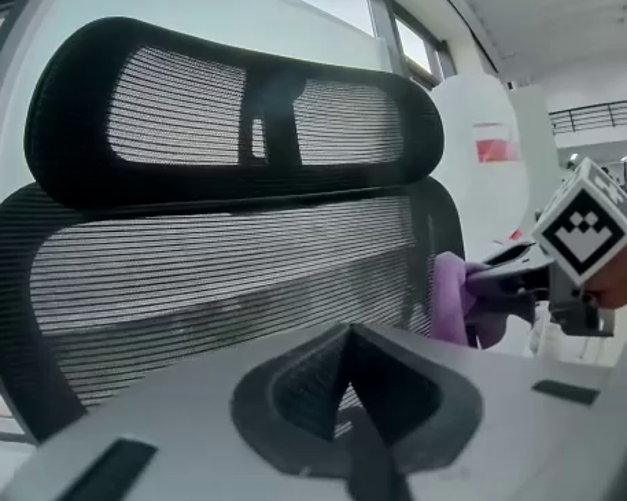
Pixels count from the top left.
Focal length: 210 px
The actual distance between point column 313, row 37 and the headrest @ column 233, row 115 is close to 37.1 inches.
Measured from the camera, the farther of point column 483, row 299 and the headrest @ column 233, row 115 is point column 483, row 299.
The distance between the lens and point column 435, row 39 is 43.2 inches.
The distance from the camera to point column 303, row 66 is 7.3 inches.
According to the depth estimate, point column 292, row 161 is 7.8 inches from the camera.
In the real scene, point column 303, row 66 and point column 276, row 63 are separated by 1.3 inches, point to point.
